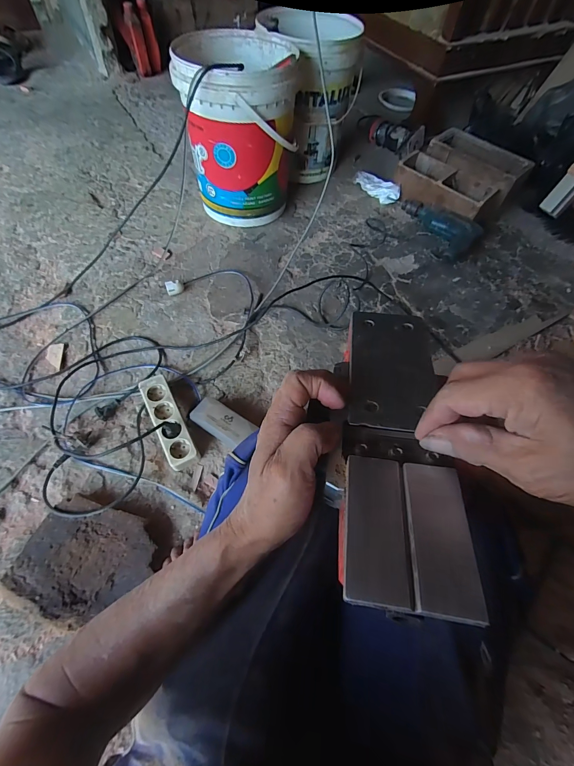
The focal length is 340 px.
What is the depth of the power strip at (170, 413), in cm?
69.5
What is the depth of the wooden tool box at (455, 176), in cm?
109.4
